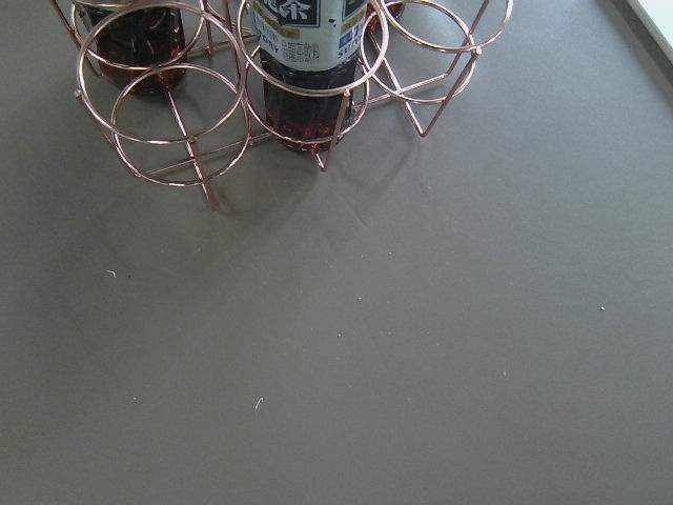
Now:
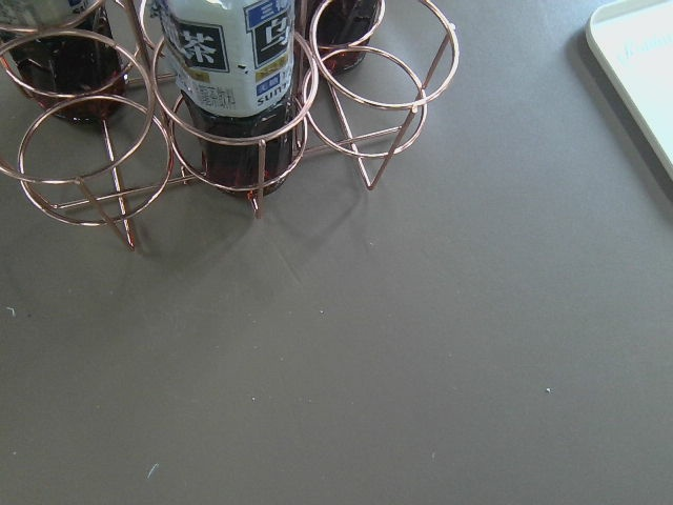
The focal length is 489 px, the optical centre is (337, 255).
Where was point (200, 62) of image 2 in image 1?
[294, 19]
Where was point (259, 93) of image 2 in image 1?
[340, 45]
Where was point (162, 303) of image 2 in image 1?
[246, 256]
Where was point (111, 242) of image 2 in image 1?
[193, 204]
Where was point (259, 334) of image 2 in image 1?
[336, 277]
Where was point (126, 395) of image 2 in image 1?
[226, 340]
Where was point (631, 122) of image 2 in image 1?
[659, 53]
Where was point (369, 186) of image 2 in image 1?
[422, 133]
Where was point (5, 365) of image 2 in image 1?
[114, 322]
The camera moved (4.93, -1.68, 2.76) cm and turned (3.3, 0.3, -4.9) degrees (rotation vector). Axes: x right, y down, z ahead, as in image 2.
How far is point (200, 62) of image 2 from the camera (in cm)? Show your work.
Match in image 1: (294, 19)
Lens distortion: small
Corrected for the turn = (294, 19) rotated by (-3.3, -0.3, 4.9) degrees = (311, 50)
Shift in x = 311 - 200 = 111 px
Pixels from centre = 311 - 337 = -26 px
Depth = (focal length * move right - pixels from centre * move ahead) / shift = (489 * 4.93 - (-26) * 2.76) / 111 = (2410.77 - (-71.76)) / 111 = 2482.53 / 111 = 22.4 cm
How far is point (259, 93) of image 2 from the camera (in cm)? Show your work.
Match in image 1: (340, 45)
Lens distortion: small
Corrected for the turn = (340, 45) rotated by (-3.3, -0.3, 4.9) degrees = (354, 78)
Shift in x = 354 - 259 = 95 px
Pixels from centre = 354 - 337 = 17 px
Depth = (focal length * move right - pixels from centre * move ahead) / shift = (489 * 4.93 - 17 * 2.76) / 95 = (2410.77 - 46.92) / 95 = 2363.85 / 95 = 24.9 cm
